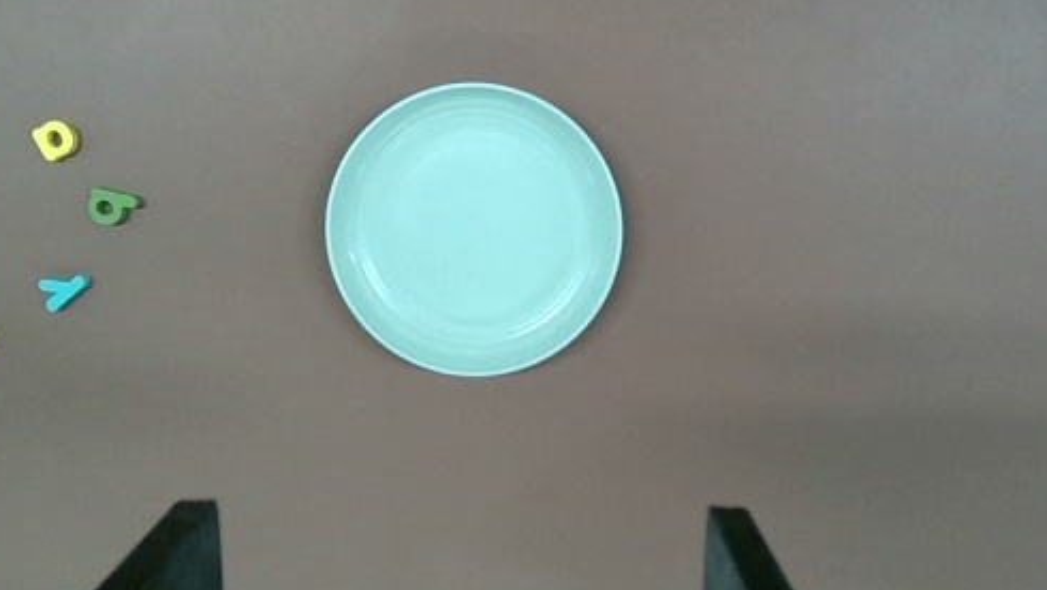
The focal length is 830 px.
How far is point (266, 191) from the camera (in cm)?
57.8
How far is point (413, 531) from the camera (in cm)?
61.0
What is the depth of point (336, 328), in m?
0.590
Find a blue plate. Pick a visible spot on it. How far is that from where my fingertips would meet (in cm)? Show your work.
Where the fingertips would meet: pixel (470, 524), depth ≈ 16.4 cm
Blue plate: pixel (473, 221), depth ≈ 57.4 cm
Ahead = object depth - fingertip depth = 57.4 - 16.4 = 41.0 cm
Right of the fingertips ≈ -2.5 cm
Down from the fingertips ≈ -6.1 cm
Total distance = sqrt(ahead^2 + right^2 + down^2) = sqrt(41.0^2 + (-2.5)^2 + (-6.1)^2) = 41.5 cm
